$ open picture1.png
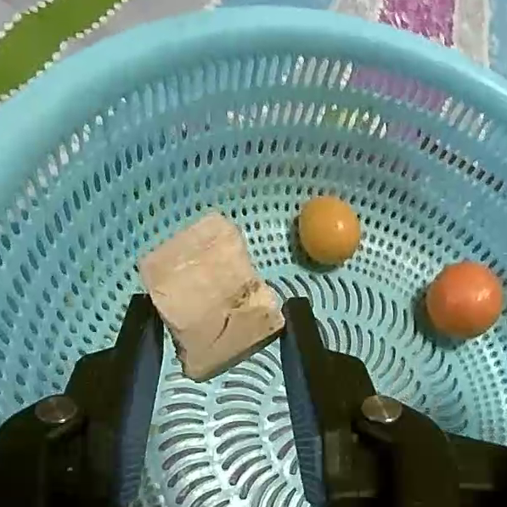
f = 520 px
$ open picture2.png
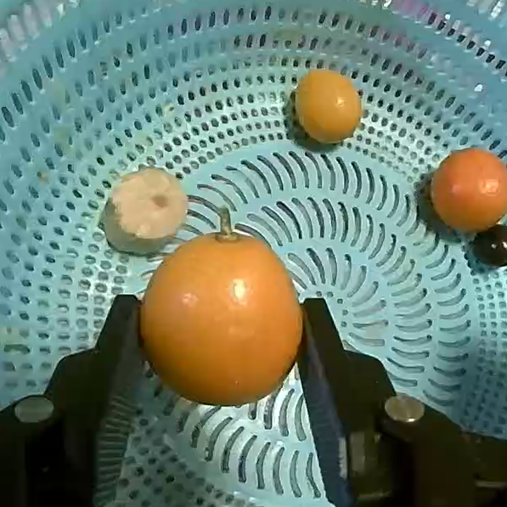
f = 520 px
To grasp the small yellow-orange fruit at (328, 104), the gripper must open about 35 millimeters.
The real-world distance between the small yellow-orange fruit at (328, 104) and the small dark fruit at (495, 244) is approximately 117 millimeters.
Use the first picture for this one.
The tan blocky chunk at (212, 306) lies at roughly 111 millimeters from the camera.
